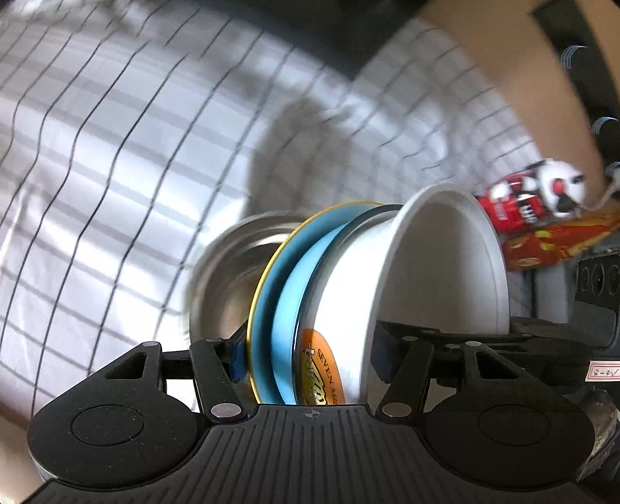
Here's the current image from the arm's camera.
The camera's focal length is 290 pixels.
<question>Which is at a greater distance from the camera, the metal bowl at x=229, y=271 or the white bowl at x=438, y=271? Answer in a sentence.</question>
<answer>Between the white bowl at x=438, y=271 and the metal bowl at x=229, y=271, the one that lies farther from the camera is the metal bowl.</answer>
<question>So how far away from us is pixel x=493, y=293 in this picture? Answer in a sentence.</question>
<answer>Looking through the camera, pixel x=493, y=293 is about 0.156m away.</answer>
<question>What depth would a depth sensor at the camera report for pixel x=468, y=316? Answer in a sentence.</question>
<answer>The range from the camera to pixel x=468, y=316 is 0.166m.</answer>
<question>How far away does pixel x=211, y=380 sit from the point where this was shot? Answer in a sentence.</question>
<answer>In camera coordinates, pixel x=211, y=380 has a depth of 0.072m.</answer>
<question>hey which is further back, pixel x=496, y=307 or pixel x=121, y=289
Answer in a sentence.</question>
<answer>Of the pair pixel x=496, y=307 and pixel x=121, y=289, the one farther out is pixel x=121, y=289.</answer>
<question>How far is pixel x=167, y=163 from where the picture was taken? Answer in a sentence.</question>
<answer>The distance from the camera to pixel x=167, y=163 comes out to 0.216m.</answer>
<question>How distant is the white bowl at x=438, y=271 from the metal bowl at x=229, y=271? Answer in a sentence.</question>
<answer>In the real scene, the metal bowl at x=229, y=271 and the white bowl at x=438, y=271 are separated by 0.145m, point to point.</answer>
